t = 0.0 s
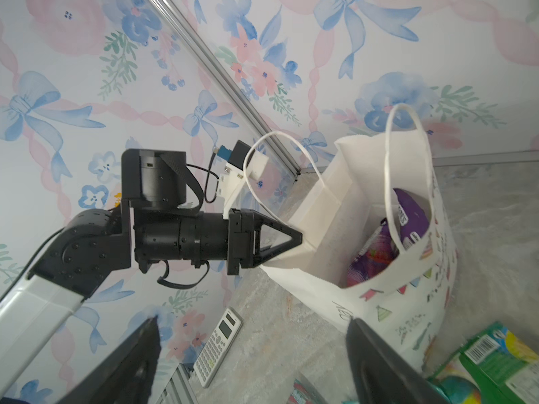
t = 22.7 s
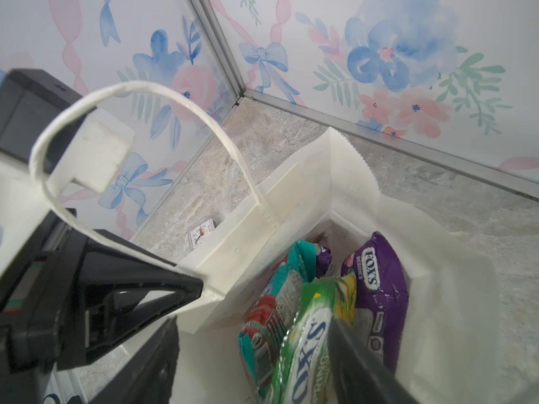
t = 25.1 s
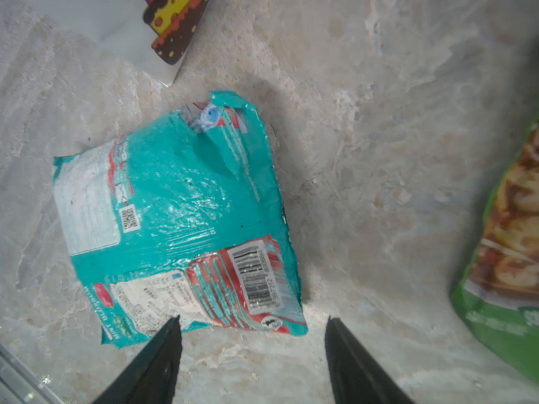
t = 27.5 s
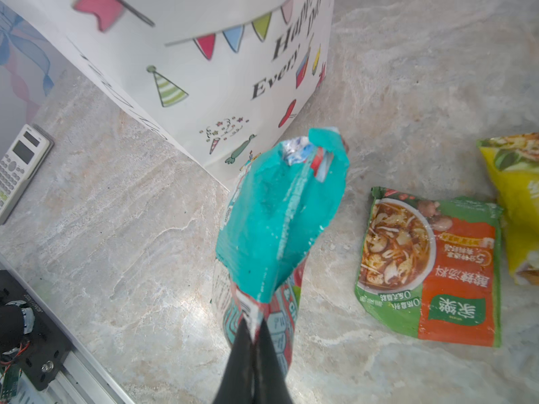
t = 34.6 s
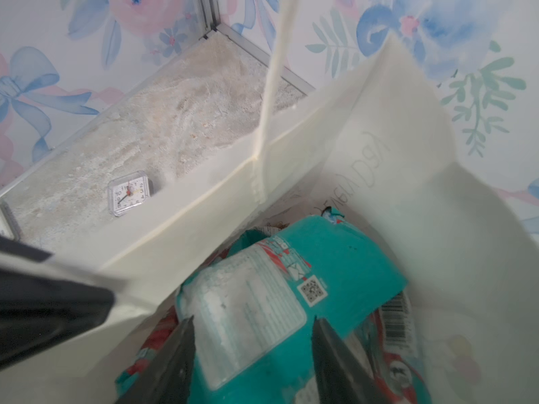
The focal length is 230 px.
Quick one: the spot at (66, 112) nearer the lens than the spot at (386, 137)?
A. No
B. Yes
A
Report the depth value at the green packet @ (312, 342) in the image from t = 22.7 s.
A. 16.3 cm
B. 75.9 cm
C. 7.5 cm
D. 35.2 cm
A
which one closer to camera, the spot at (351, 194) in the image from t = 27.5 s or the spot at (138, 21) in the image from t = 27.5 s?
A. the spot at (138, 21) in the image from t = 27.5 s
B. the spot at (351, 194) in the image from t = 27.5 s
A
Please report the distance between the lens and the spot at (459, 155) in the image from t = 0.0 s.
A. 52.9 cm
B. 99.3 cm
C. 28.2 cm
A
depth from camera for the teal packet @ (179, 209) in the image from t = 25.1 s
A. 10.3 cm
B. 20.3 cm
A
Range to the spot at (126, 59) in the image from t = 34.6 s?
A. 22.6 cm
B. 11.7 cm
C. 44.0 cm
C
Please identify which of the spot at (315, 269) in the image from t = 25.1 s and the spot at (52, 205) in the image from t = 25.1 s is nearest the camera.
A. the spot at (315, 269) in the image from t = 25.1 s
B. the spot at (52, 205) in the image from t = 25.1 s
A
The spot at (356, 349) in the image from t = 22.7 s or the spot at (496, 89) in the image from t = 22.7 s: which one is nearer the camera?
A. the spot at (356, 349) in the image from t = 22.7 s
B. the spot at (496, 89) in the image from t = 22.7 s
A
